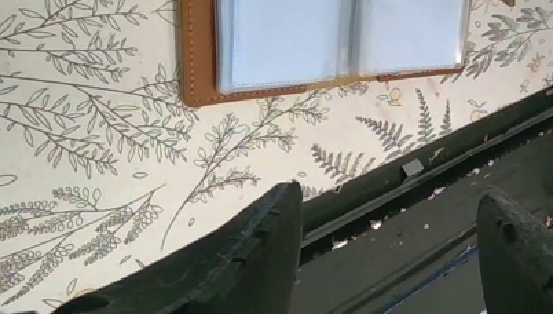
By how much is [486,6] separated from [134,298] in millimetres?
306

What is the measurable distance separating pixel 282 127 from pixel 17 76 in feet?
0.362

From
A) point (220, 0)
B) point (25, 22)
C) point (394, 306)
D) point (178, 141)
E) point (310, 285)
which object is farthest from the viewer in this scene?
point (394, 306)

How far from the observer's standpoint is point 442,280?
0.382 m

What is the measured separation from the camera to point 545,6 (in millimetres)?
361

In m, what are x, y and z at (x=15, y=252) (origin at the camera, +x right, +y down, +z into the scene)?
(-0.092, 0.034, 0.238)

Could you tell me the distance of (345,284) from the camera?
33.7 cm

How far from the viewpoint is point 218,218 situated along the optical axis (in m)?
0.280

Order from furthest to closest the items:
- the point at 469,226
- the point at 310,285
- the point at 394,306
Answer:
the point at 469,226 > the point at 394,306 > the point at 310,285

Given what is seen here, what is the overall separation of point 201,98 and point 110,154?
4.0 centimetres

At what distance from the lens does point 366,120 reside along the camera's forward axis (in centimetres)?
30.8

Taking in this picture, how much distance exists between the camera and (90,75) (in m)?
0.230

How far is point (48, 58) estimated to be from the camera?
222 millimetres

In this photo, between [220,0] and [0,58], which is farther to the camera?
[220,0]

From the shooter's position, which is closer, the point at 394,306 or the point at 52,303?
the point at 52,303

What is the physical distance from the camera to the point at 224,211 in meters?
0.280

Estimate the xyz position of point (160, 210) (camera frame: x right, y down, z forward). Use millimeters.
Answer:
(-47, 22, 263)

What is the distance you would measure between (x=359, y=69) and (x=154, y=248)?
122mm

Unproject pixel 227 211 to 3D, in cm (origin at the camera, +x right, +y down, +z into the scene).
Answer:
(-2.0, 2.4, 28.1)

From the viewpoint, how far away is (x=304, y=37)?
260mm

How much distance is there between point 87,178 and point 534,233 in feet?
0.602

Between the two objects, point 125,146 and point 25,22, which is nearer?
point 25,22

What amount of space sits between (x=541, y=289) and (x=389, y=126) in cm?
24.5
